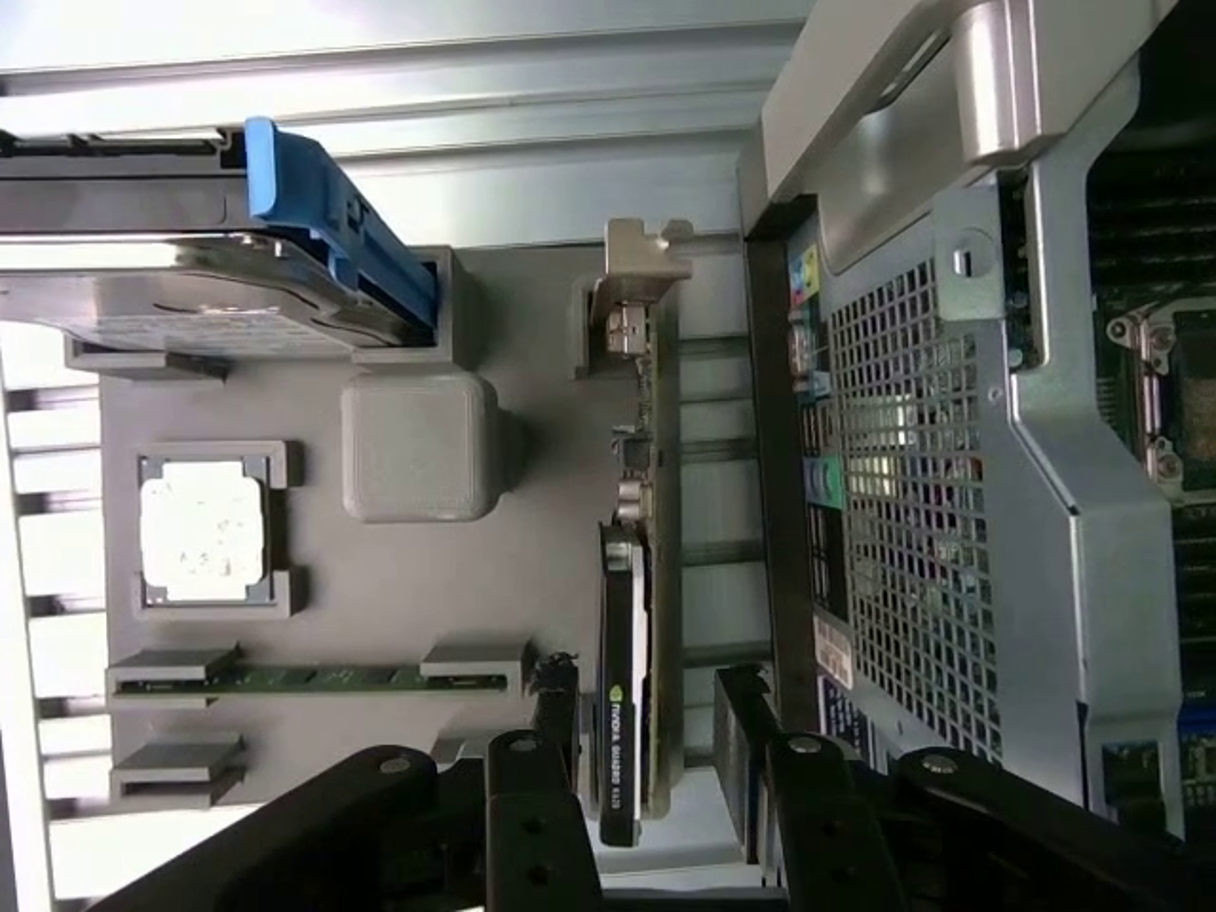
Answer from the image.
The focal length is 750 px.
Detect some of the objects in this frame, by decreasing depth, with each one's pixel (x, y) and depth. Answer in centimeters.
gray foam tray: [529, 569]; 28.4 cm
hard drive: [204, 295]; 16.2 cm

